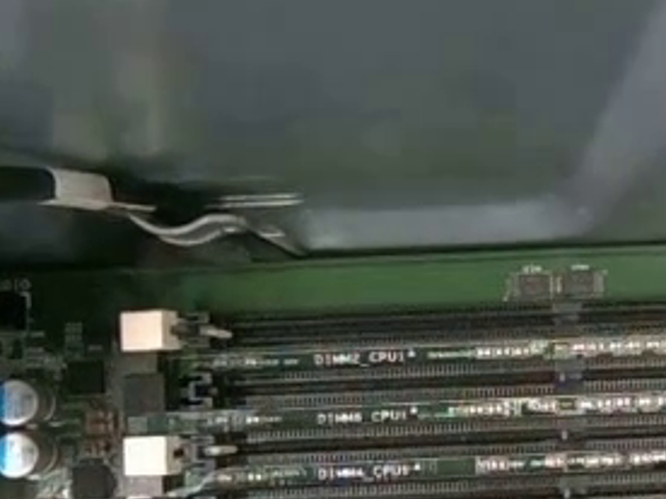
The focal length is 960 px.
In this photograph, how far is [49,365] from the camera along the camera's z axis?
17.9 centimetres

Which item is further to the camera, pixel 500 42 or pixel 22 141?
pixel 22 141

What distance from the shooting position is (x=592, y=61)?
0.302ft

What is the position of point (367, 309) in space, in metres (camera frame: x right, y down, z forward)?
(0.006, 0.011, 0.173)

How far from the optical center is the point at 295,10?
0.084m

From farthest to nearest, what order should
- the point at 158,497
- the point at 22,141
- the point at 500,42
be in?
the point at 158,497 > the point at 22,141 > the point at 500,42

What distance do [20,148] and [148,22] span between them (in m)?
0.042

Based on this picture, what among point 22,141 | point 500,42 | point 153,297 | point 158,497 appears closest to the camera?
point 500,42

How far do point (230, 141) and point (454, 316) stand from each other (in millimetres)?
65

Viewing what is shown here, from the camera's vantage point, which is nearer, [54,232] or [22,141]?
[22,141]

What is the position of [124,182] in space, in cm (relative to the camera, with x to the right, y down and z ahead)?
(-2.9, -0.9, 14.1)

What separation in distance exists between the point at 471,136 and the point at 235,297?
0.234ft

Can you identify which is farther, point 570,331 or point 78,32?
point 570,331

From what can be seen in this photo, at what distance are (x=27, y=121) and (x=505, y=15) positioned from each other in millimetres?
57

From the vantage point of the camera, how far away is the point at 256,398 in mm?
170

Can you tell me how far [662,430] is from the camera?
0.162 metres

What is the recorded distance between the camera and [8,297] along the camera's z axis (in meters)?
0.181

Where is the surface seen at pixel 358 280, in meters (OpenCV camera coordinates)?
(0.005, 0.006, 0.174)

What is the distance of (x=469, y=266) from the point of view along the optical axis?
0.172 meters

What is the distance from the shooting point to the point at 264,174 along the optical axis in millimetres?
136

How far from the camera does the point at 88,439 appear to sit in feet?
0.576

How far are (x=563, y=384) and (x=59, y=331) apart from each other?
0.091m

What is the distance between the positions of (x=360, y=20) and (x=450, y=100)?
2.2 centimetres
